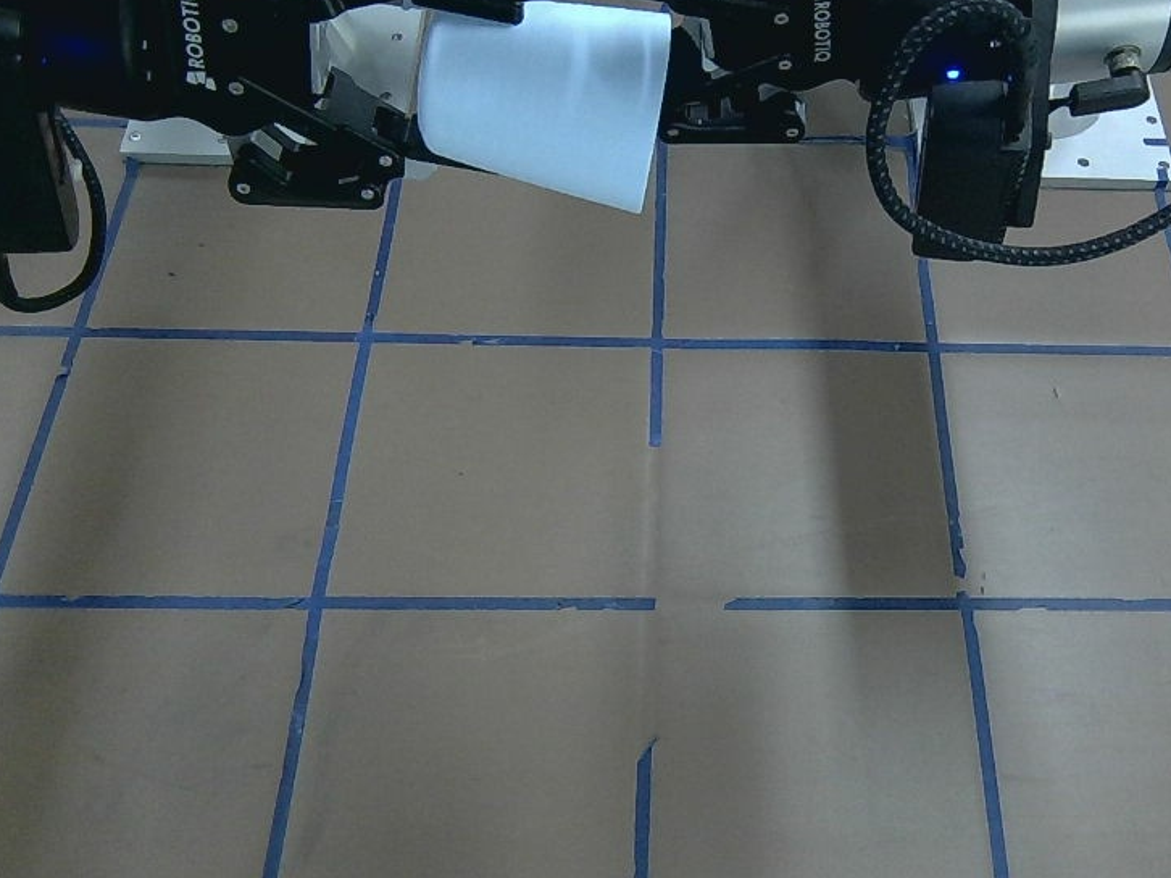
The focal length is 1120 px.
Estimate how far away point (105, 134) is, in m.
1.054
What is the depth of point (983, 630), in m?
0.855
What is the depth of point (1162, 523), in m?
0.906
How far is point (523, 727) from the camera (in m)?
0.803
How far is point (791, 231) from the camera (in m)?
1.038
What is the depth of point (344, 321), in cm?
96.8
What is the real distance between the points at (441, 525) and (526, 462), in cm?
8.4
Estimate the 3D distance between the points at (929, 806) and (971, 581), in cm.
17.5
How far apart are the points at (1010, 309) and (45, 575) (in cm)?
80.7
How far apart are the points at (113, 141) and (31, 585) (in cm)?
44.5
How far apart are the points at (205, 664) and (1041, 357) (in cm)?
71.0
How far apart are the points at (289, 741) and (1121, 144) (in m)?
0.898
